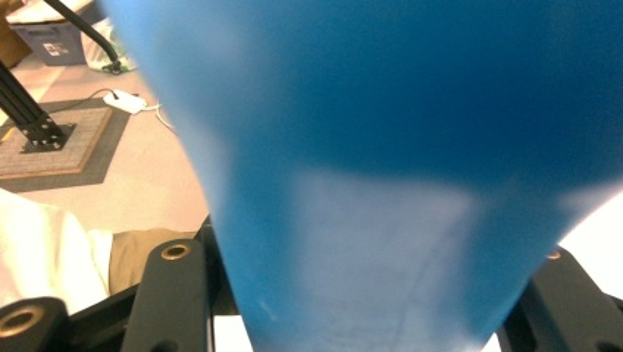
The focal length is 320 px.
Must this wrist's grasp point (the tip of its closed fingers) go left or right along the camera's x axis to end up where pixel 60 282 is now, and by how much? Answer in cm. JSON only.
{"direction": "left", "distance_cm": 27.2}

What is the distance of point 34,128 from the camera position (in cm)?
128.2

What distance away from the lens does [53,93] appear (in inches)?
63.37

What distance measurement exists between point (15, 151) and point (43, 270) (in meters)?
1.395

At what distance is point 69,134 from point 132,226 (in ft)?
2.114

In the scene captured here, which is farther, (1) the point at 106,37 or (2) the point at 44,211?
(1) the point at 106,37

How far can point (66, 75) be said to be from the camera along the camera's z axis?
1.726 meters

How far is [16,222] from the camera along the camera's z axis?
34.1 centimetres

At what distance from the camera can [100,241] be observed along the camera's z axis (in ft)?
1.278

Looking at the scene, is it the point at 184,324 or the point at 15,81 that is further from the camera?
the point at 15,81

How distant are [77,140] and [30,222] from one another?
48.58 inches

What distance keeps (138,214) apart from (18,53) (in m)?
1.504

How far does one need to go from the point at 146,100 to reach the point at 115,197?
57.9 centimetres

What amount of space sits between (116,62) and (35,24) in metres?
0.427

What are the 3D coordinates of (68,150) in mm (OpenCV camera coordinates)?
(-1008, -104, 1315)

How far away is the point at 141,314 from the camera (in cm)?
5.9

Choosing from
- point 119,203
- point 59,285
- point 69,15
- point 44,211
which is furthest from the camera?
point 69,15

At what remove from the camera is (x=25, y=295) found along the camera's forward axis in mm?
303

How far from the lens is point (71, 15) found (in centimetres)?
146.9

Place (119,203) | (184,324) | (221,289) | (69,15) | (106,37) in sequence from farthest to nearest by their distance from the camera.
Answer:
(106,37)
(69,15)
(119,203)
(221,289)
(184,324)

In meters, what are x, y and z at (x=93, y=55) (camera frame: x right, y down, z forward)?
(-1.185, -0.657, 1.723)

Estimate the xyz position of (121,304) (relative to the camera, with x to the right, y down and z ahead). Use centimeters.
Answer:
(-4.3, 2.9, 7.2)

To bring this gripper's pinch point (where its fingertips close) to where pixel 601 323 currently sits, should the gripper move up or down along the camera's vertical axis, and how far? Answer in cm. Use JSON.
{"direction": "down", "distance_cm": 1.9}

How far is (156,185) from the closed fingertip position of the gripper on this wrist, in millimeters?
1243

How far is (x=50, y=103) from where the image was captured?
1.549 meters

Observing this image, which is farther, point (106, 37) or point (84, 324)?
point (106, 37)

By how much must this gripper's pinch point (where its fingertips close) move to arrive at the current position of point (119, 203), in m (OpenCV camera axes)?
(-0.701, 0.094, 1.037)
